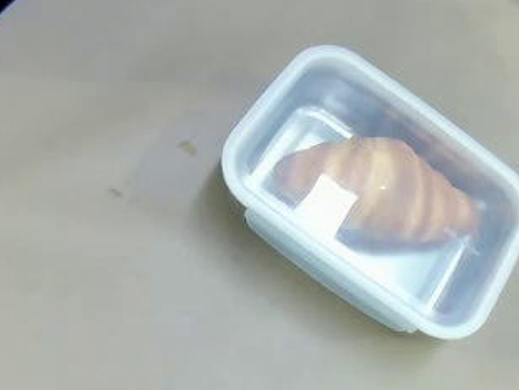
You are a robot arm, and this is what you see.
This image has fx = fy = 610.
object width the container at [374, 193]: 5.3 inches
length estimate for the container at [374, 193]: 7.6 inches
